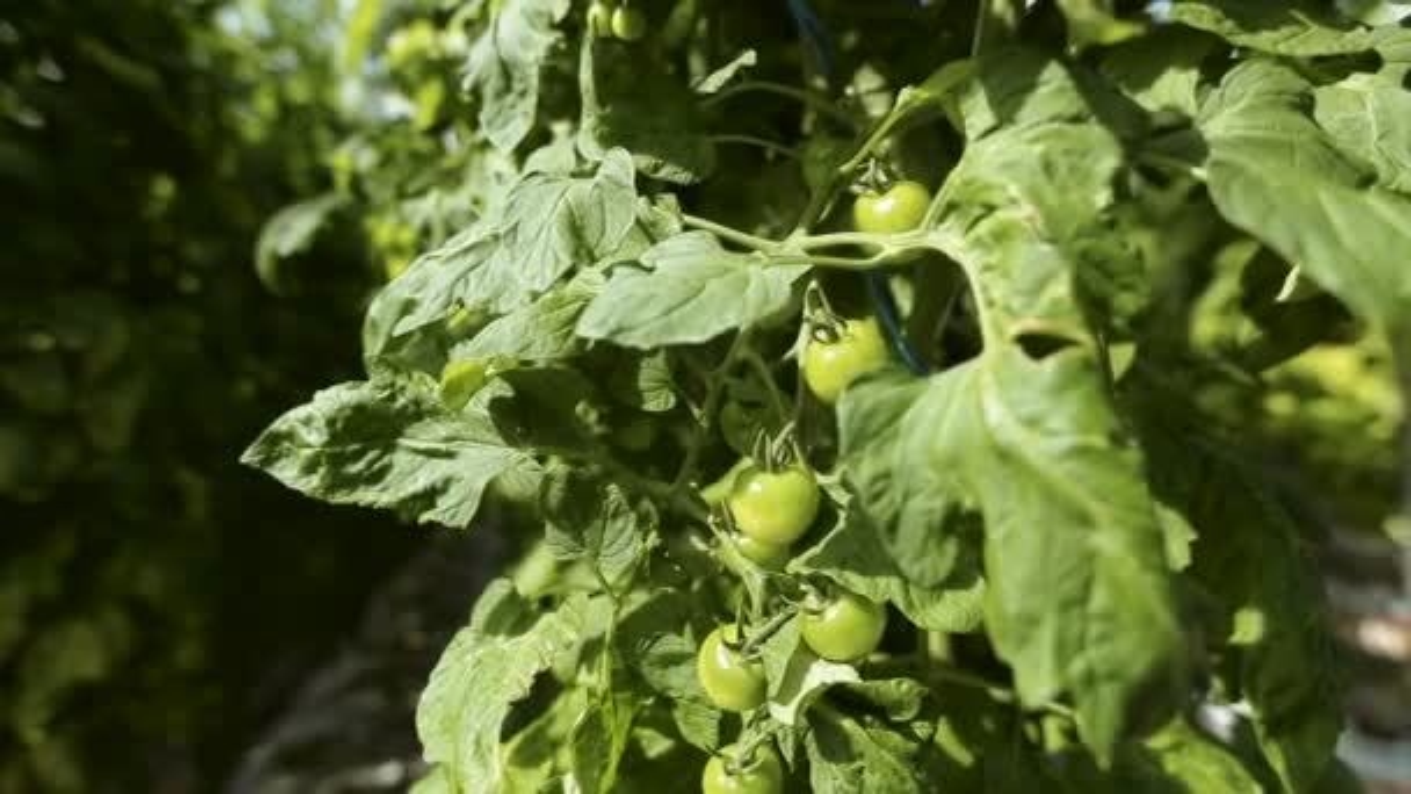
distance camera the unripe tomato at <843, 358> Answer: It's about 65.2 cm away.
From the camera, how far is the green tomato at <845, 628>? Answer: Around 67.2 cm.
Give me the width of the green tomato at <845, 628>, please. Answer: That'd be about 3.1 cm.
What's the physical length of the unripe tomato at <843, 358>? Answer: Best guess, 3.3 cm.
